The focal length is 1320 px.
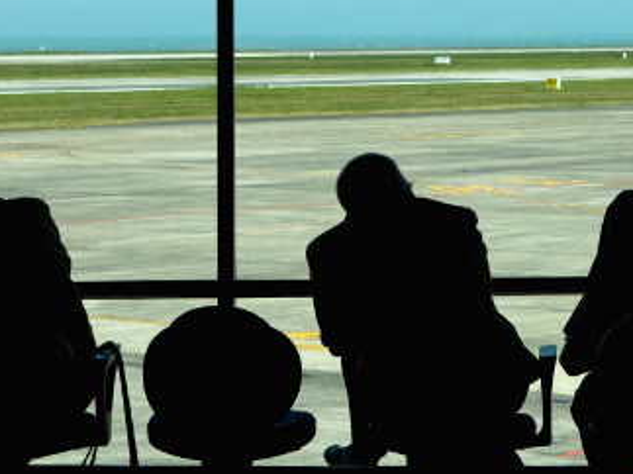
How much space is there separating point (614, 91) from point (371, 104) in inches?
472

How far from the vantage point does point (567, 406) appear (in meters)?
8.11

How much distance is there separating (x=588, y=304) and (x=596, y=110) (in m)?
40.7

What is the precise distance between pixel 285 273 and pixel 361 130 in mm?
22331

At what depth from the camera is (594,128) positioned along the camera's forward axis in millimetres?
36717

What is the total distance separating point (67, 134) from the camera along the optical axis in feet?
124

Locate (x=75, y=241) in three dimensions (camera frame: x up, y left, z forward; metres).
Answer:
(-0.05, 3.11, 17.79)

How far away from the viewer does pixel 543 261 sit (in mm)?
14728

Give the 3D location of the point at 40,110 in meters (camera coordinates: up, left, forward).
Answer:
(4.35, 9.33, 46.38)

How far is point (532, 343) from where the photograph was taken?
33.9 feet

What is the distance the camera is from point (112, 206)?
853 inches

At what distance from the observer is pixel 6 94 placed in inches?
2138

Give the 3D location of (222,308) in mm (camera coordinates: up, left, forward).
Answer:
(-207, 271, 3965)

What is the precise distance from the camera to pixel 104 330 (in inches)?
437

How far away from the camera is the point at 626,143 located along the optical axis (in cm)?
3209

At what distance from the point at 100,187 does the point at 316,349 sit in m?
15.3

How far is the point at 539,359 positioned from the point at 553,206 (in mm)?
16457
